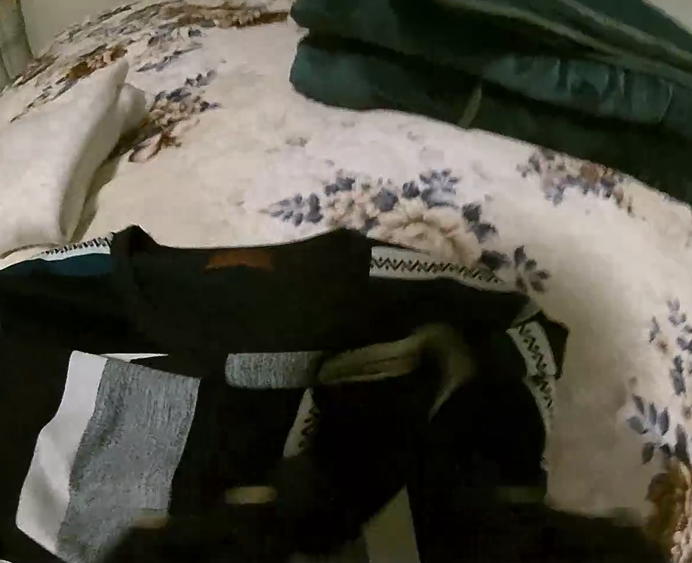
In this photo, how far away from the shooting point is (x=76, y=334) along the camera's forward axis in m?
0.21

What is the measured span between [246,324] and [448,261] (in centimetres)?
16.4

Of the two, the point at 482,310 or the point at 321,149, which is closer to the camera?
the point at 482,310

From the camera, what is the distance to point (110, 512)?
0.15 meters

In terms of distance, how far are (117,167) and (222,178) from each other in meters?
0.14

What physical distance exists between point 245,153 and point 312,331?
0.21 metres

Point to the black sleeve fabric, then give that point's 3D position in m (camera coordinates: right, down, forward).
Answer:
[397,451], at (0.029, 0.101, 0.196)

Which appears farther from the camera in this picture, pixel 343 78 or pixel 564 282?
pixel 343 78

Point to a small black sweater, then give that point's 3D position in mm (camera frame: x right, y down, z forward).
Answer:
[156, 422], at (-123, 84, 192)

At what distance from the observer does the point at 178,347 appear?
0.22m

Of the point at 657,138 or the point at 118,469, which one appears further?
the point at 657,138

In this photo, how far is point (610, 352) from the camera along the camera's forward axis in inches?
9.98

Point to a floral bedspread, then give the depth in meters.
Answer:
[379,157], 0.346 meters

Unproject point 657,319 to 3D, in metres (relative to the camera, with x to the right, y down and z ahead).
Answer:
(0.335, 0.028, 0.279)

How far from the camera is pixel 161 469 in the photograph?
0.580 feet

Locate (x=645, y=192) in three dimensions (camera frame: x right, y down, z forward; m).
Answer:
(0.439, -0.154, 0.387)

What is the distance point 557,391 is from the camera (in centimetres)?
23.2

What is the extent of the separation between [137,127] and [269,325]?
1.063 feet

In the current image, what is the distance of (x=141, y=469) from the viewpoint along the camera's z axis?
0.571ft

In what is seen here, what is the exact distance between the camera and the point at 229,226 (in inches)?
11.20

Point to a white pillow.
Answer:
(39, 157)

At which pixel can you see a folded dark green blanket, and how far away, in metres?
(543,52), 0.272 metres
